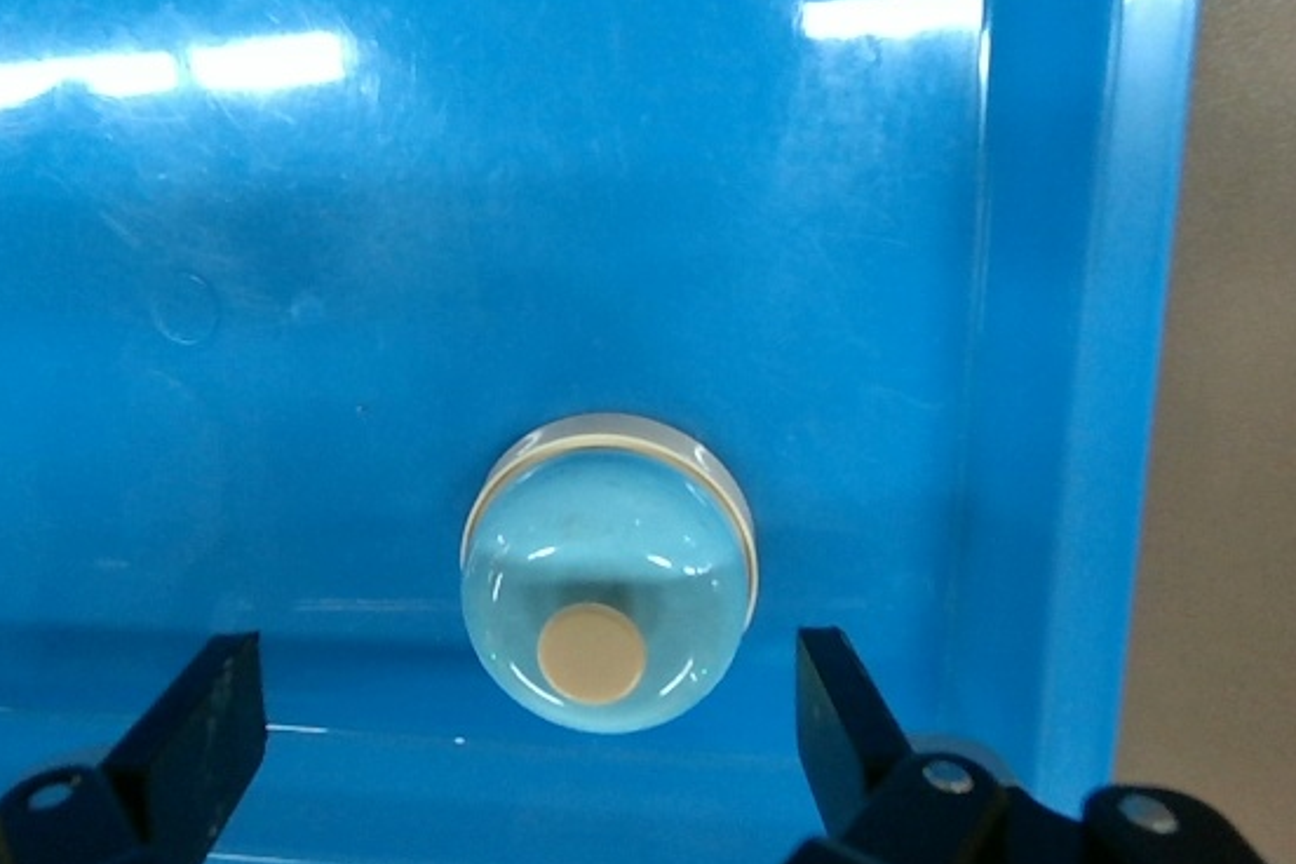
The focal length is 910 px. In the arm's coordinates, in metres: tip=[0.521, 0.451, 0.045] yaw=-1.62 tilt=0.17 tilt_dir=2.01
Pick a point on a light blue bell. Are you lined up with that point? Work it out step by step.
Light blue bell: pixel (606, 567)
Going straight down, the gripper lands at: (531, 638)
Gap right in the picture ≈ 0.013 m
Gap up in the picture ≈ 0.012 m
Picture right, in the arm's axes = (cos(yaw), sin(yaw)) = (cos(-1.62), sin(-1.62)) = (-0.049, -0.999)
Picture up, in the arm's axes = (-sin(yaw), cos(yaw)) = (0.999, -0.049)
Move = gap right × picture right + gap up × picture up = 0.013 × (-0.049, -0.999) + 0.012 × (0.999, -0.049) = (0.011, -0.014) m
New position = tip + move = (0.521, 0.451) + (0.011, -0.014) = (0.532, 0.437) m
Distance to move = √(0.011² + (-0.014)²) = 0.018 m
Lined up (within 0.02 m)? 0.018 < 0.02, so yes
